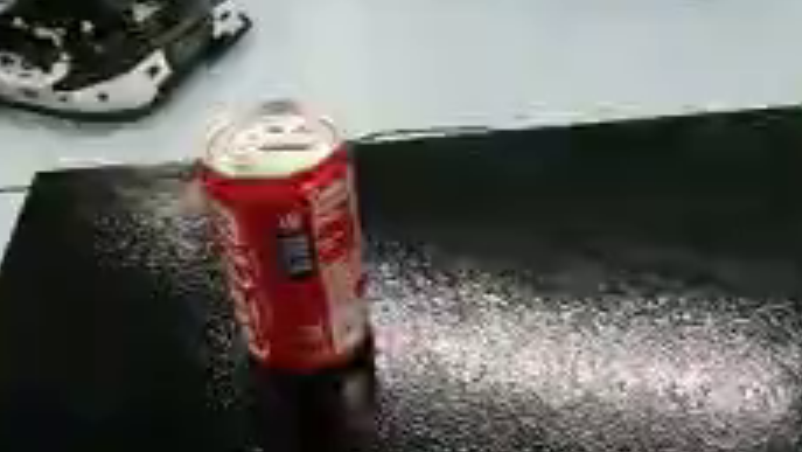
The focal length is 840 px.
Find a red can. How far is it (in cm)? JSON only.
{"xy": [274, 166], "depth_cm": 30.1}
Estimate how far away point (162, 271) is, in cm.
40.8
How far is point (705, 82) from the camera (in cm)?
219.7
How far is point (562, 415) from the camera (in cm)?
34.6
